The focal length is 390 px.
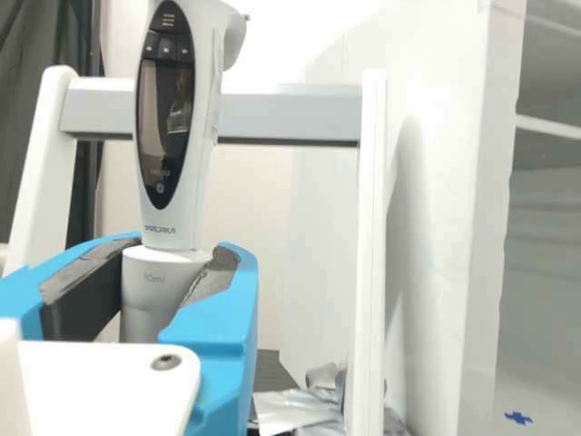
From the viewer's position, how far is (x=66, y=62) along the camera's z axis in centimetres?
97.8

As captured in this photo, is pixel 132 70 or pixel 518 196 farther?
pixel 132 70

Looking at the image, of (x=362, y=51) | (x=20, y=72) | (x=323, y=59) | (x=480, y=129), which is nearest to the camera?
(x=480, y=129)

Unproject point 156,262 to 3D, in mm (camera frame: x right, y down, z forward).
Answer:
(-39, 12, 112)

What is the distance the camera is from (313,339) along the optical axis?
19.33 inches

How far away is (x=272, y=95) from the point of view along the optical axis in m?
0.322

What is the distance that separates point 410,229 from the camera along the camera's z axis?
328 mm

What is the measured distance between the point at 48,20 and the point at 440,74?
987mm

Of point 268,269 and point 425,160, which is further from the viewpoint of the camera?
point 268,269

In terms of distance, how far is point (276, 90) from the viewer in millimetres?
323

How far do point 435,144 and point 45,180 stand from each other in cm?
31.0

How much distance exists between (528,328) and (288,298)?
328mm

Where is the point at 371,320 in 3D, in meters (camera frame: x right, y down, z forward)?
(0.053, 0.070, 0.272)

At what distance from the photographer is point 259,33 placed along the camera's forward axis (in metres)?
1.005

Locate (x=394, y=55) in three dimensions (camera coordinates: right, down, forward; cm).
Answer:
(9.2, -14.9, 36.6)

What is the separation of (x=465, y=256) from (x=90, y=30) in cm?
107.0

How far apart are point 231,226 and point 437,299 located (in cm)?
79.5

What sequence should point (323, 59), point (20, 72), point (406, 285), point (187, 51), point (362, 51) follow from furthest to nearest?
1. point (20, 72)
2. point (323, 59)
3. point (362, 51)
4. point (406, 285)
5. point (187, 51)

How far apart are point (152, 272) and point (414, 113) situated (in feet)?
0.924

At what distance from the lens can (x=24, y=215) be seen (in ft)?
1.025

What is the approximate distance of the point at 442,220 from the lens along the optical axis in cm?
29.6

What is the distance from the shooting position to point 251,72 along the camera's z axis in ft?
3.321

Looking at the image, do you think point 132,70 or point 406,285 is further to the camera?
point 132,70
